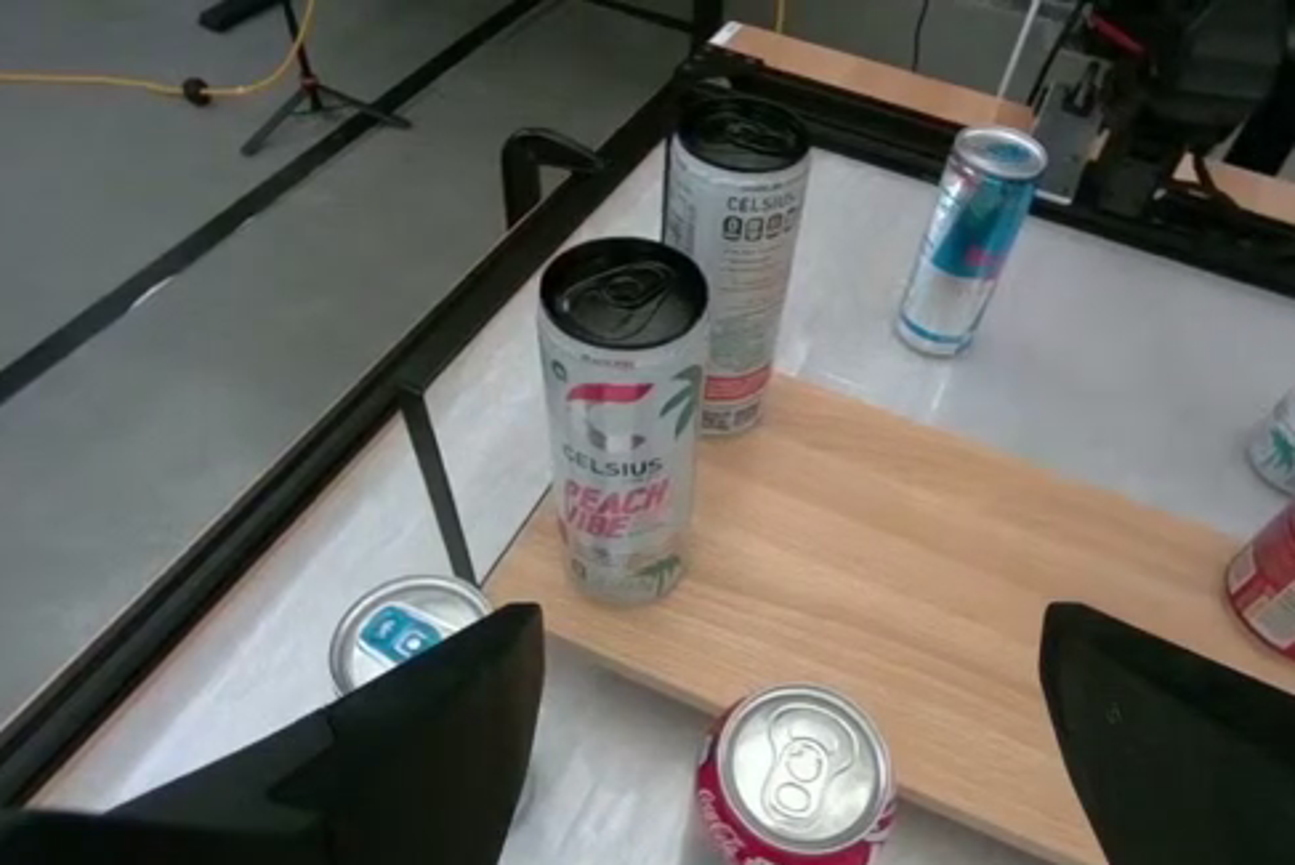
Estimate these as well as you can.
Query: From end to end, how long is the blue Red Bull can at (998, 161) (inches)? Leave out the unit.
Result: 5.5
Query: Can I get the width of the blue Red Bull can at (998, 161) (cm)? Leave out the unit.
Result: 4.8
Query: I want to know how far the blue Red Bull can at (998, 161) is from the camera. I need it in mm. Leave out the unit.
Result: 473
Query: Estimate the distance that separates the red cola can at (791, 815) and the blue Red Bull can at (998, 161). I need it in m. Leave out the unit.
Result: 0.377
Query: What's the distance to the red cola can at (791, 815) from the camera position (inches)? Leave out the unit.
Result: 10.1
